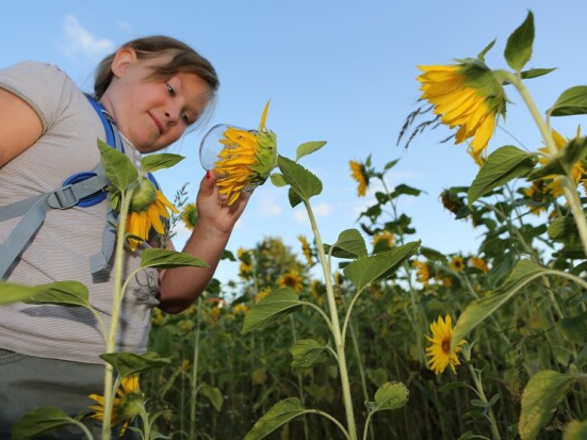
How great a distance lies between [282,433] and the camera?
212cm

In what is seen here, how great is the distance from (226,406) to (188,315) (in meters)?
0.58

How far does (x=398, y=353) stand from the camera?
107 inches

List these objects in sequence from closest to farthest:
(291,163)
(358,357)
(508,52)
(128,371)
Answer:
(508,52)
(128,371)
(291,163)
(358,357)

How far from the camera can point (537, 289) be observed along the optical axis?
2404mm

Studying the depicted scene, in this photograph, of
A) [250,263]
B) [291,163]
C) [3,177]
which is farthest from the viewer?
[250,263]

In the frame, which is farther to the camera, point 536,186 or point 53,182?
point 536,186

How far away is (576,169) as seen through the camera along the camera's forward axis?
110 centimetres

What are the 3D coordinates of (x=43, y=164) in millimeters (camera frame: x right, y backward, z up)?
(-622, -1330, 138)

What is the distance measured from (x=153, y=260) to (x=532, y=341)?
232 centimetres

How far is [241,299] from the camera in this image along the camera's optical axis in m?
2.71

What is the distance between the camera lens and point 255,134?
42.5 inches

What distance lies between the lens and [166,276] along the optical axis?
5.73ft

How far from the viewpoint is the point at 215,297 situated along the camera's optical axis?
130 inches

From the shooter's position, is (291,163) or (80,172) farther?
(80,172)

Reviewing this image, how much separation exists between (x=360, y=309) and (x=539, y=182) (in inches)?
54.7

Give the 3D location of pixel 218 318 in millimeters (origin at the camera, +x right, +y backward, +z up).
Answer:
(-444, -3187, -583)

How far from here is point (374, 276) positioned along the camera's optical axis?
3.04 ft

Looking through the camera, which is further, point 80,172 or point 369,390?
point 369,390

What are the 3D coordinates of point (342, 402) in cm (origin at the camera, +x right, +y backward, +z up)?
(22, -247, -84)

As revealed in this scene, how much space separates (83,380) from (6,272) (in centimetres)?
32

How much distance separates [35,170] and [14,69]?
0.81 ft

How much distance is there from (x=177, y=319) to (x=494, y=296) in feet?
7.59
